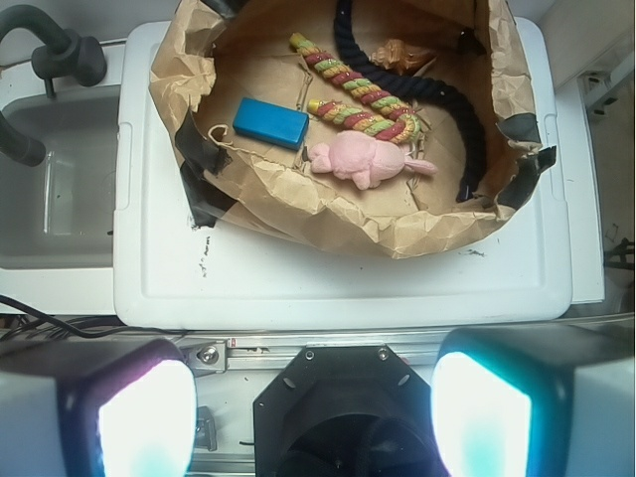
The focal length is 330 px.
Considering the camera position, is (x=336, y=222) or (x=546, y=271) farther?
(x=546, y=271)

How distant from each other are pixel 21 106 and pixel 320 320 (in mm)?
444

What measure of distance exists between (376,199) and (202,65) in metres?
0.17

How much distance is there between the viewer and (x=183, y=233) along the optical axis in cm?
31.5

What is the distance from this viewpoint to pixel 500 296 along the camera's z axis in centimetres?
30.1

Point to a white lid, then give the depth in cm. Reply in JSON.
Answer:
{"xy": [337, 278], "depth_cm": 30.4}

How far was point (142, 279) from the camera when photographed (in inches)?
12.36

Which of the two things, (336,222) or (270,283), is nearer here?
(336,222)

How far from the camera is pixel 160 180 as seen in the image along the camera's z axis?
0.32 meters

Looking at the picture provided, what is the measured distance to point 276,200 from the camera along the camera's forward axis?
18.5 cm

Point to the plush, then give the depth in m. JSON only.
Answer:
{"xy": [361, 161], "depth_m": 0.280}

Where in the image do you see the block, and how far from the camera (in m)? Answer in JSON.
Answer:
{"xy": [270, 121], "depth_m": 0.299}

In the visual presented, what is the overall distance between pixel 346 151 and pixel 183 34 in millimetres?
150

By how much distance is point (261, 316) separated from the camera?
0.997ft

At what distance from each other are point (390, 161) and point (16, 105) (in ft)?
1.49

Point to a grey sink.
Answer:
(50, 188)

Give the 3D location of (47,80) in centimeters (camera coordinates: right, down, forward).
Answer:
(-28.8, -18.4, 34.1)

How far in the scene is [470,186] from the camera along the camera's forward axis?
28.8cm

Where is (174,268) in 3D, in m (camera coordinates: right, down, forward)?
(-0.122, 0.024, 0.312)

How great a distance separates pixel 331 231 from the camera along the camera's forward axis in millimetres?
196
